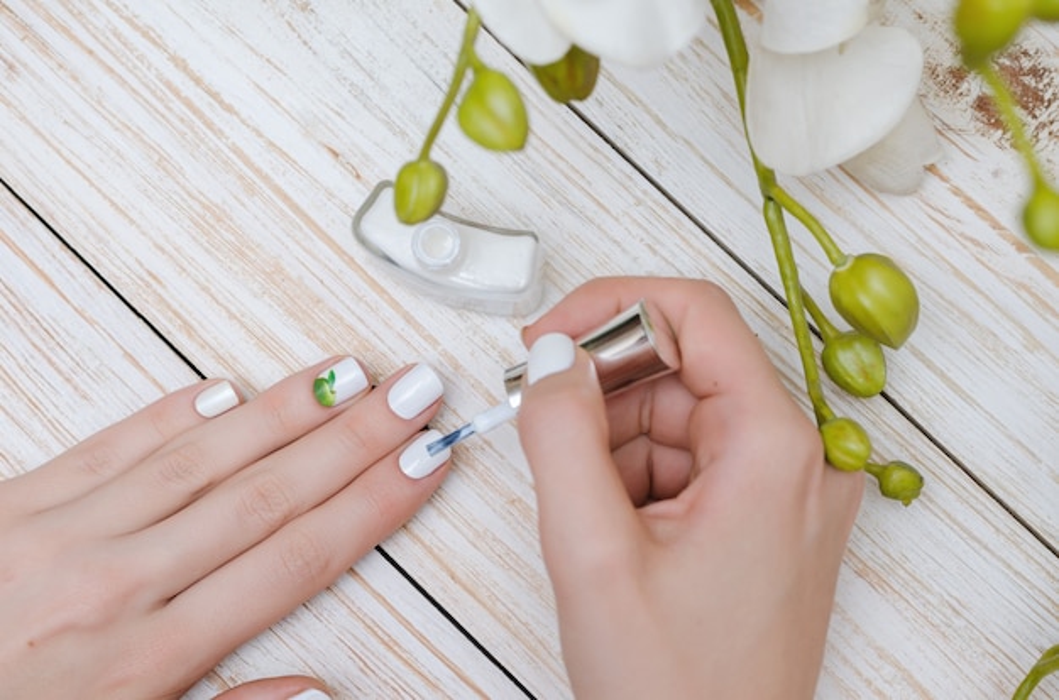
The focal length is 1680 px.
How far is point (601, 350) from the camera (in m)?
0.391
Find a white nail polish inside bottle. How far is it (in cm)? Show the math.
Location: (454, 257)
Opposite edges: (354, 220), (542, 289)
Size in the image = √((542 − 354)² + (289 − 220)²) = 200 px
True size ≈ 5.3 cm
Depth = focal length × true size ÷ size in the image = 1680 × 5.3 ÷ 200 = 44.5 cm
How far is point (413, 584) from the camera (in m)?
0.462
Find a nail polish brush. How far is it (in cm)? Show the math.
Location: (611, 362)
Opposite edges: (427, 445), (667, 330)
Size in the image = √((667 − 427)² + (445 − 330)²) = 266 px
True size ≈ 6.2 cm
Depth = focal length × true size ÷ size in the image = 1680 × 6.2 ÷ 266 = 39.2 cm
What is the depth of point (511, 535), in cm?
46.1
